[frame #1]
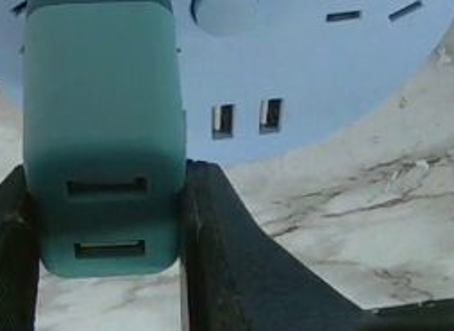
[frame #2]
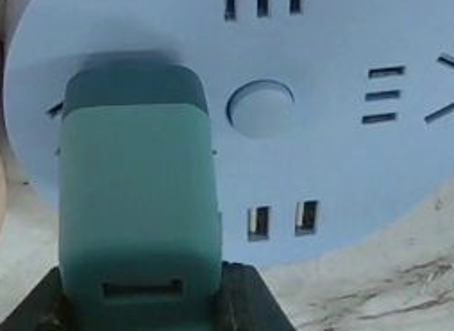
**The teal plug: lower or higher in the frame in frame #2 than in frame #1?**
lower

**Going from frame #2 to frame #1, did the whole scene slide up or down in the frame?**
up

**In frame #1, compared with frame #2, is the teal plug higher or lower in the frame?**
higher

